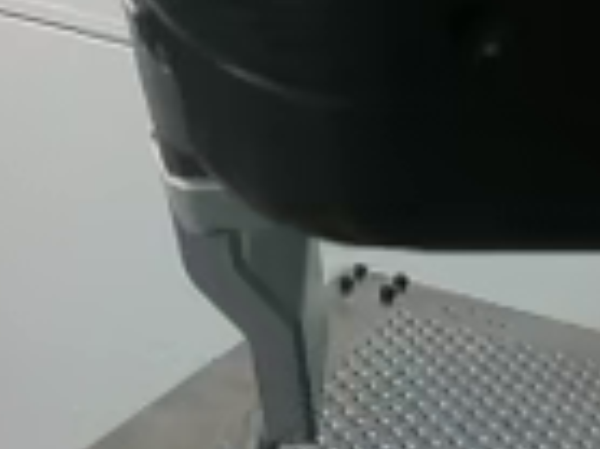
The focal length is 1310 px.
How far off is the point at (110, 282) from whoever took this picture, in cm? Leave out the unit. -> 152
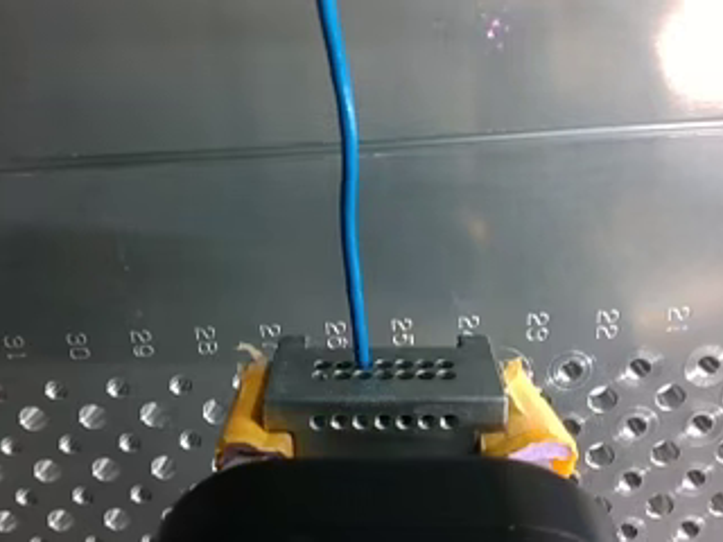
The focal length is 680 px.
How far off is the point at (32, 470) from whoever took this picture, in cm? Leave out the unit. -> 23
